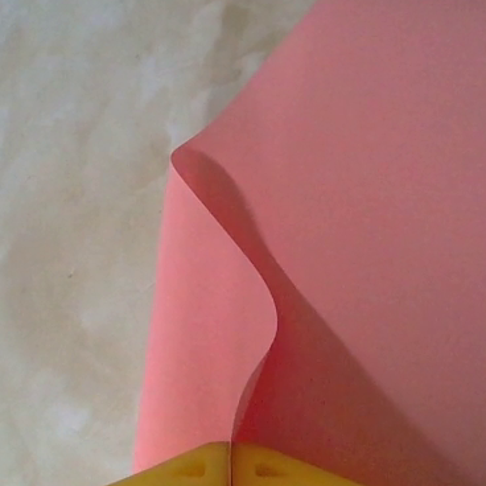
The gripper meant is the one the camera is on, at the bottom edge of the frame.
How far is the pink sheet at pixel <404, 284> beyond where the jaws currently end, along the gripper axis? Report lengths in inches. 0.4 in
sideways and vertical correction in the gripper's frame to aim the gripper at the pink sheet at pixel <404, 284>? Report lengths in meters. right 0.029 m, up 0.032 m
